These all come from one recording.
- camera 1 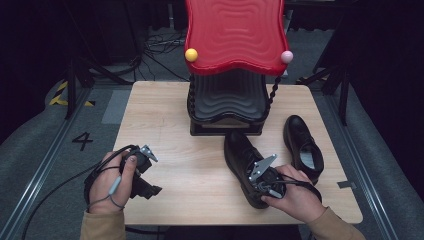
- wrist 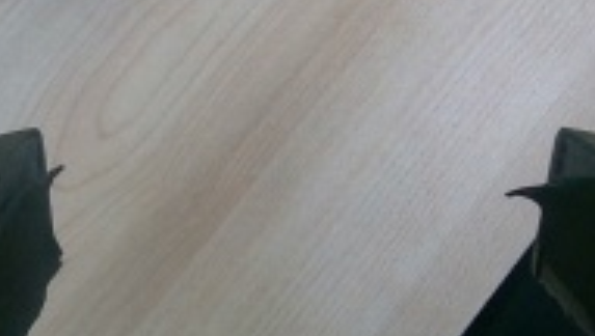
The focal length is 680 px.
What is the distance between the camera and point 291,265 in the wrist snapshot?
22 cm
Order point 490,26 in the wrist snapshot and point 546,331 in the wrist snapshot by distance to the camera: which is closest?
Point 490,26 in the wrist snapshot
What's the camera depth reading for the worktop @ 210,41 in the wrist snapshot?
21 cm
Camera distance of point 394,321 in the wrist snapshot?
22 cm
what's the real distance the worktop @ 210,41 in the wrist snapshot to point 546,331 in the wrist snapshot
24 cm
